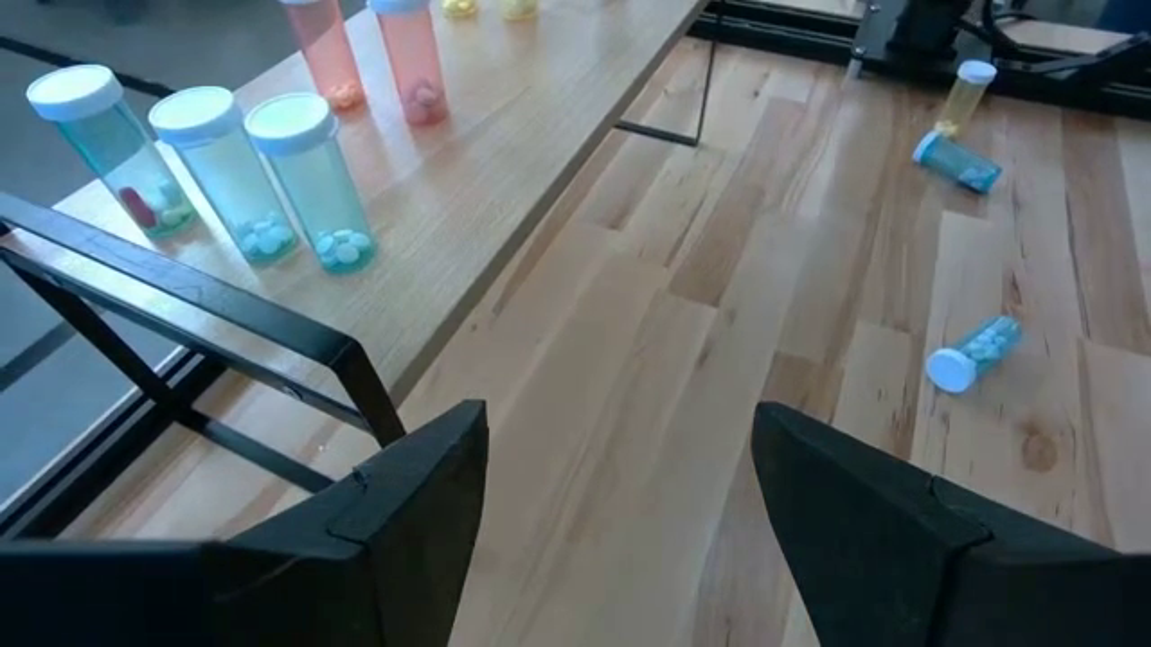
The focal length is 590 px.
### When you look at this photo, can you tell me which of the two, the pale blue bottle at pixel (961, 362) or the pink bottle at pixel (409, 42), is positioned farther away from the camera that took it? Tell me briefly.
The pale blue bottle.

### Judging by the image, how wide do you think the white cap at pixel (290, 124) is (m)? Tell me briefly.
Just about 0.027 m.

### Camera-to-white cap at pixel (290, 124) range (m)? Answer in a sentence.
The white cap at pixel (290, 124) sits about 0.191 m away.

